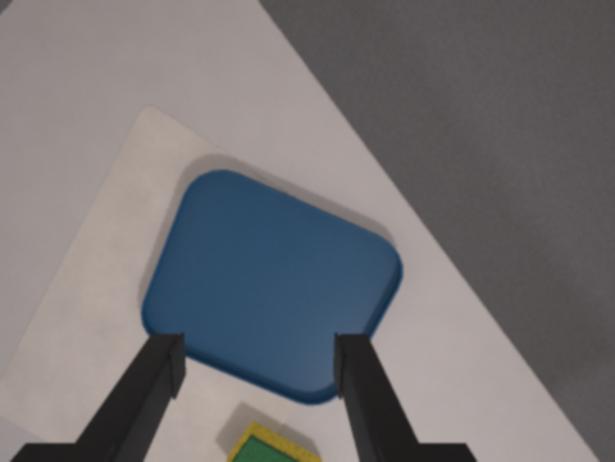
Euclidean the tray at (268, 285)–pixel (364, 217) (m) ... 0.118
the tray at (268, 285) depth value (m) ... 0.382
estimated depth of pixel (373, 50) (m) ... 1.141
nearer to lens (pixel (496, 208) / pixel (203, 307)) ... pixel (203, 307)
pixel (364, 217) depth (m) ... 0.374
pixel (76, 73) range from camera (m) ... 0.336
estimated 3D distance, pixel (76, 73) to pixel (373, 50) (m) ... 0.985
